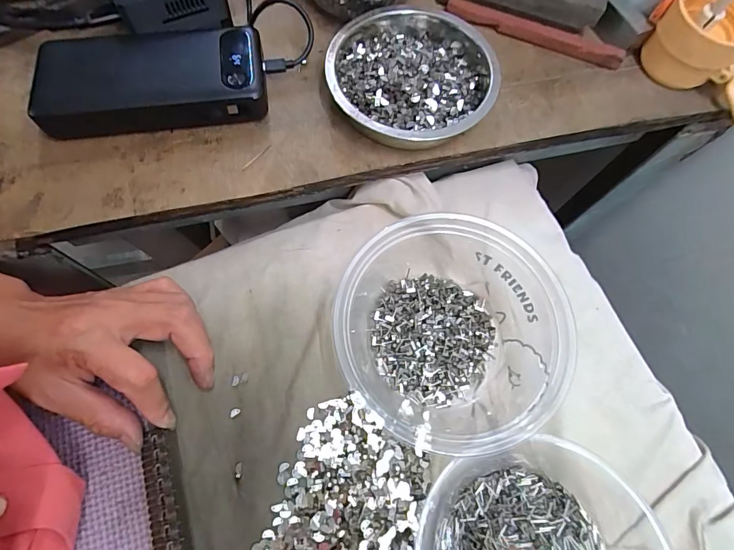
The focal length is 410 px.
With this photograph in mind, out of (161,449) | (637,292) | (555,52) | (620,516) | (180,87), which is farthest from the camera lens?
(637,292)

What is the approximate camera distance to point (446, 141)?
0.30 metres

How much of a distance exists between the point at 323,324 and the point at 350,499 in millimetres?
104

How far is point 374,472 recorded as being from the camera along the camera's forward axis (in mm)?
244

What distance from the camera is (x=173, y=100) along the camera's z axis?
0.903 feet

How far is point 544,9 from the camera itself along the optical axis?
1.058 feet

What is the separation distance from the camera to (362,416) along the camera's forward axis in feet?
0.84

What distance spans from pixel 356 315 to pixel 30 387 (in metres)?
0.19

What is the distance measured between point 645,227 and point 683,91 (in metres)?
0.21

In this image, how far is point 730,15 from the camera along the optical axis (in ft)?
0.97

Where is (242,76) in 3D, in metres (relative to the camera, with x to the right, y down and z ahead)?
(-0.088, -0.141, 0.283)

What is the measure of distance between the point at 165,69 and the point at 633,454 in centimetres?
41.4

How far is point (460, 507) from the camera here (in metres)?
0.24

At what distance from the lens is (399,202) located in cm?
30.8

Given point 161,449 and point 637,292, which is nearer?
point 161,449

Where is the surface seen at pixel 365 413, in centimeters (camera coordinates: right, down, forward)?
(-0.1, 8.6, 25.7)

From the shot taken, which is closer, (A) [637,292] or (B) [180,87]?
(B) [180,87]

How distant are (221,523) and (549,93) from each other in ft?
1.24

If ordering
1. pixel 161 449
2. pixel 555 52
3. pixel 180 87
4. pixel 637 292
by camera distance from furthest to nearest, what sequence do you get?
pixel 637 292
pixel 555 52
pixel 180 87
pixel 161 449

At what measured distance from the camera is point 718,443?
0.45 metres

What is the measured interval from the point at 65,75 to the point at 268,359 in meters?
0.25

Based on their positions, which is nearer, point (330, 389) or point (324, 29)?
point (330, 389)

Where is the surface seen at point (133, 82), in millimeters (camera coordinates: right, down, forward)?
(-165, -136, 281)
